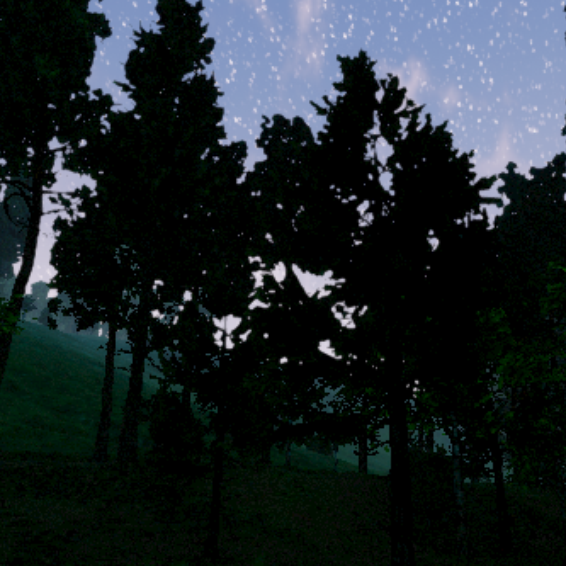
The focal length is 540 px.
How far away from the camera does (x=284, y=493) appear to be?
25.4m

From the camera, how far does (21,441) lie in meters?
40.2

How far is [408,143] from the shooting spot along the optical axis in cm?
922

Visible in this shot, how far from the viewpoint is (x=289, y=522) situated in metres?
22.7

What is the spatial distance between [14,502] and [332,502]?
1283 centimetres

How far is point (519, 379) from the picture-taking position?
1208 cm

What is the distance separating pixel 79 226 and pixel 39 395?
25410 millimetres

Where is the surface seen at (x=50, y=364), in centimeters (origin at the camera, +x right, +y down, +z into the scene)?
(-2642, 964, 6938)

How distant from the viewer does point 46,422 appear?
49563 millimetres

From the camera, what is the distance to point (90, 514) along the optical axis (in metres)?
21.3

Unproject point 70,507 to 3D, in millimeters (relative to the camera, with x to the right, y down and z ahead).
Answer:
(-7642, 8391, 21799)

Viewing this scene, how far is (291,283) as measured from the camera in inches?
346

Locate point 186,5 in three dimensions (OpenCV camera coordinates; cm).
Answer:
(-654, -2010, 4158)

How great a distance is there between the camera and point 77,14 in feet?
110
